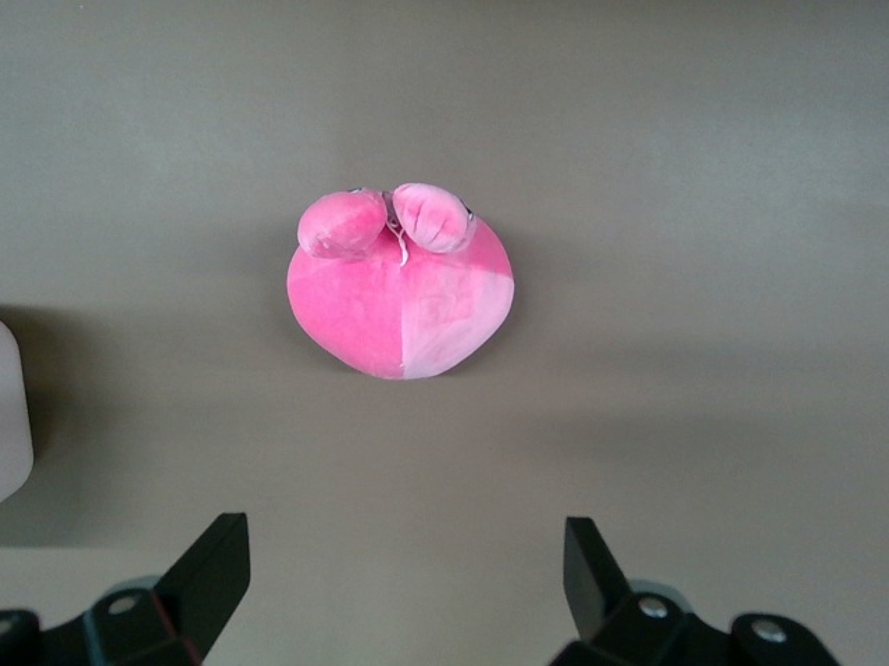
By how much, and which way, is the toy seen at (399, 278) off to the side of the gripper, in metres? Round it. My estimate is 0.02 m left.
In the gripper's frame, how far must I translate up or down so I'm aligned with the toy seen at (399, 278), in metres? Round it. Move the gripper 0.07 m up.
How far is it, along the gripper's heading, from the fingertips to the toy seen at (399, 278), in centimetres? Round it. Estimated 21 cm.
